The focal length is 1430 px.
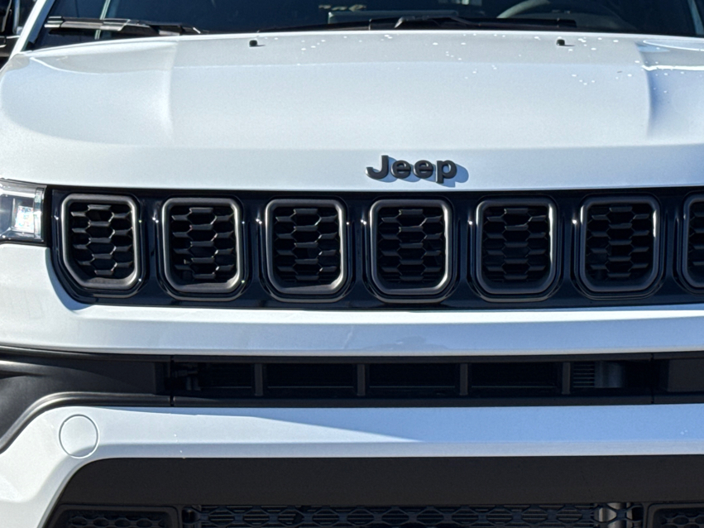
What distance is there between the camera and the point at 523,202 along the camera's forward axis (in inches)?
88.2

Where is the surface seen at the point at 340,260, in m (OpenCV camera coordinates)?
(-0.02, -0.01, 2.24)

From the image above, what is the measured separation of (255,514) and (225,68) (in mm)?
903

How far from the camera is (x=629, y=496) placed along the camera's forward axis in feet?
7.17

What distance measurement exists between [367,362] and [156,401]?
33cm

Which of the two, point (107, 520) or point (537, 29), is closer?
point (107, 520)

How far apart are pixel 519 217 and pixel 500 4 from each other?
1.43 m

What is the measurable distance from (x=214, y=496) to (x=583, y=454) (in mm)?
566

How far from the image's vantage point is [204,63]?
278 cm

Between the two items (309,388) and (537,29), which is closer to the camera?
(309,388)

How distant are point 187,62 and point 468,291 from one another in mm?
881

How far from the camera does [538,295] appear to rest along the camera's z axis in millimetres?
2221

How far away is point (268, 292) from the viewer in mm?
2232

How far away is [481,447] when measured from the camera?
216 centimetres

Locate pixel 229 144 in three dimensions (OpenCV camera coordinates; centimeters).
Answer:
(-20, -19, 229)

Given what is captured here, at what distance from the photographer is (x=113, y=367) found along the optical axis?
222cm

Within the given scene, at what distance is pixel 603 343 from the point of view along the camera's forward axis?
2.17m

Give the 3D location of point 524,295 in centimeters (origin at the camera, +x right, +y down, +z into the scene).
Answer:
(27, 5, 222)

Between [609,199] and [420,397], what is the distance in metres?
0.43

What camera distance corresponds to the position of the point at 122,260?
2.27 m
